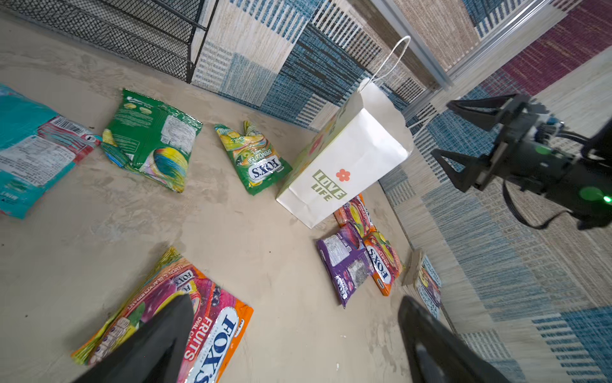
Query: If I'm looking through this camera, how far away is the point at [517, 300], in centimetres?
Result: It's roughly 60 cm from the lens.
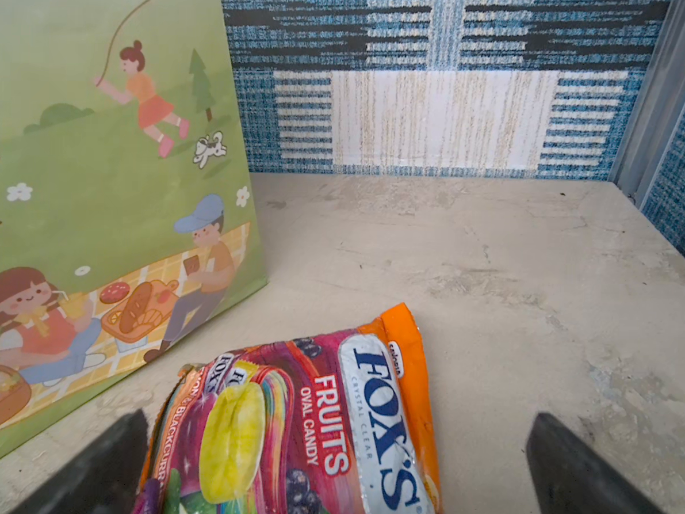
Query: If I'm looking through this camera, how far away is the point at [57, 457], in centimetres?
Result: It's roughly 22 cm from the lens.
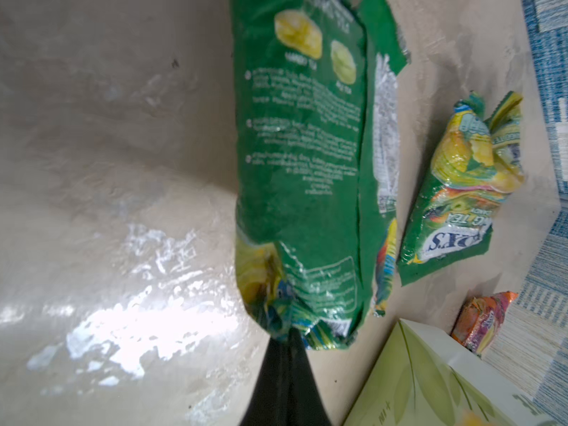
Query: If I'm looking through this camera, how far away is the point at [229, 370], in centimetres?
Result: It's roughly 17 cm from the lens.
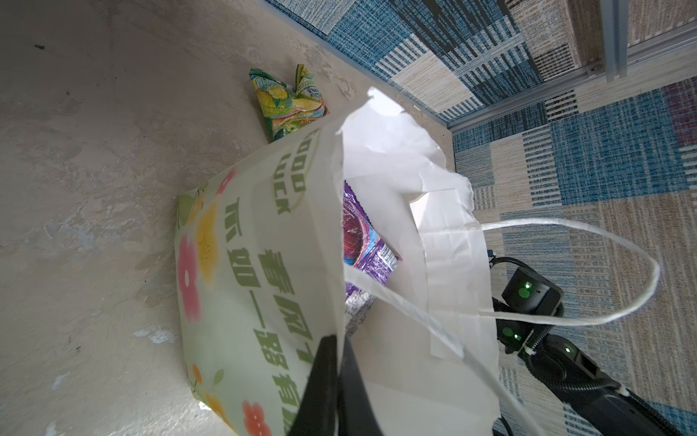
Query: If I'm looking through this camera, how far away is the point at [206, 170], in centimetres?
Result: It's roughly 31 cm from the lens.
